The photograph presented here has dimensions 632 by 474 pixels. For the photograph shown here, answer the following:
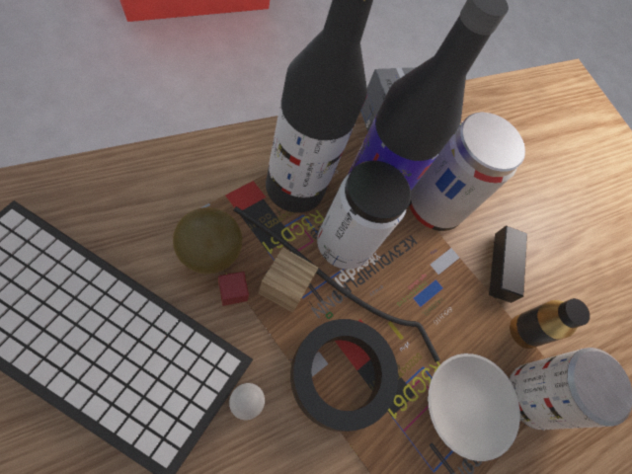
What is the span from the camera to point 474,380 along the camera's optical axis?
508 millimetres

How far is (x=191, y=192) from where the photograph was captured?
1.787 ft

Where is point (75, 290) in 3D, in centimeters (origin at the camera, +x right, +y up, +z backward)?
(-23.6, -5.3, -45.7)

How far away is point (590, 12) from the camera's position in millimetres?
2117

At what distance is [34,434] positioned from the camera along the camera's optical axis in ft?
1.364

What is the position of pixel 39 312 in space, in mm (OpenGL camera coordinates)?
(-262, -72, -442)

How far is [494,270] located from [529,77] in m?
0.403

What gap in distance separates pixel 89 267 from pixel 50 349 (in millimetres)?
84

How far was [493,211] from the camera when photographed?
62.5cm

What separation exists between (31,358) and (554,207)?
0.676 m

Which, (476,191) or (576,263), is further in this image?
(576,263)

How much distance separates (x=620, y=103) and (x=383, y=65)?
1095 mm

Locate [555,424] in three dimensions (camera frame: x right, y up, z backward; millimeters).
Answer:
(253, -197, -457)

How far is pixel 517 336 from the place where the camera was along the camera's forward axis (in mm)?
536

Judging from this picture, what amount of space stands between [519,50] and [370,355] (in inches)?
73.15

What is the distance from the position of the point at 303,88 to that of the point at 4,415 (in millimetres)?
394

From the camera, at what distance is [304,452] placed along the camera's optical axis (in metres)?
0.450

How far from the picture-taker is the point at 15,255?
1.510ft

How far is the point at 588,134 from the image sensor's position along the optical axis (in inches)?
28.91
